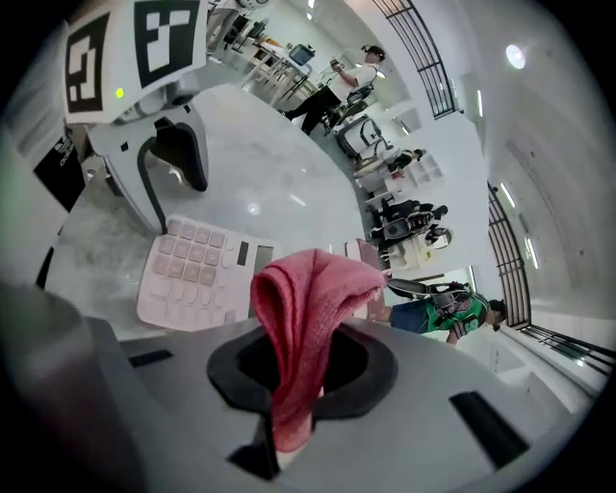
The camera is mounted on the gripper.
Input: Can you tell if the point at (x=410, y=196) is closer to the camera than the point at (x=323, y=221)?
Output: no
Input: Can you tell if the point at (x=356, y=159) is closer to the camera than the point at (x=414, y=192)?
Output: no
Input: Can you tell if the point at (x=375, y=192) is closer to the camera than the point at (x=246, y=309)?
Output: no
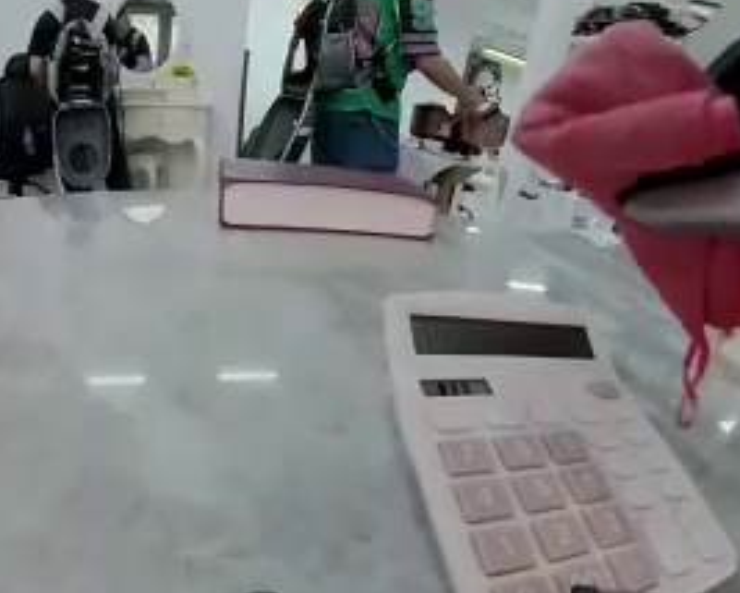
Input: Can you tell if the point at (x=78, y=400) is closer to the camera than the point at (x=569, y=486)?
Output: no
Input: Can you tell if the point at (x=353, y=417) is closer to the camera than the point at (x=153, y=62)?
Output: yes
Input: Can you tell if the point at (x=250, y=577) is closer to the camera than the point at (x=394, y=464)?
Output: yes
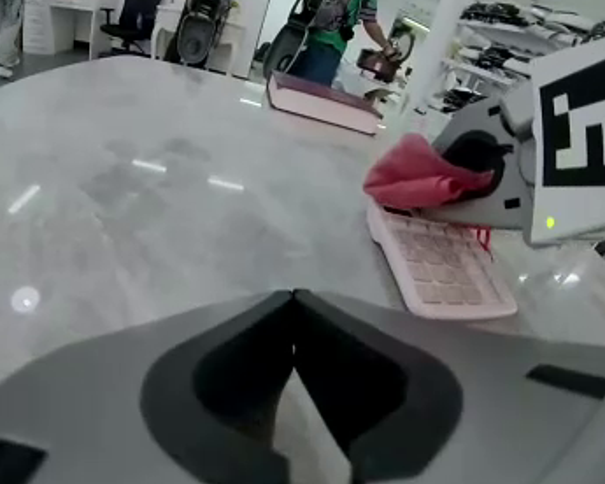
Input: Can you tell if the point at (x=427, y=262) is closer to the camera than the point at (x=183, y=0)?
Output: yes
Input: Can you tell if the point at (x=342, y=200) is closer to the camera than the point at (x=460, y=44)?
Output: yes
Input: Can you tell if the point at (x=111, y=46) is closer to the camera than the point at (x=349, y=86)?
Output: no
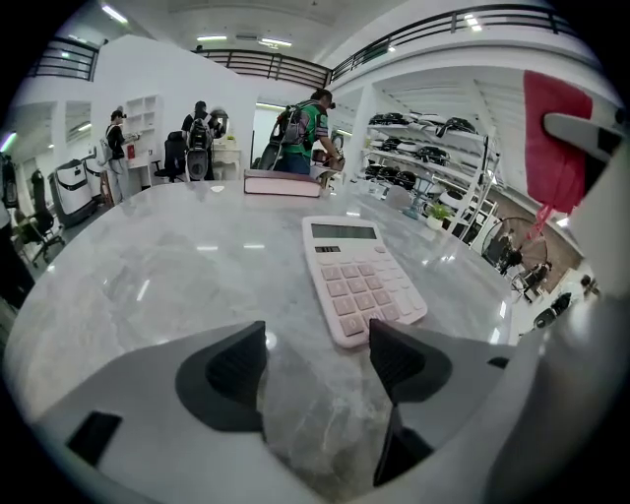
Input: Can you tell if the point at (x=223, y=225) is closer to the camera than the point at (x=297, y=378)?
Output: no
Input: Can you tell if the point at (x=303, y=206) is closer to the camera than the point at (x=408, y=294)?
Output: no
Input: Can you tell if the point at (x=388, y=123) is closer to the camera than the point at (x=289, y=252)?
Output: no
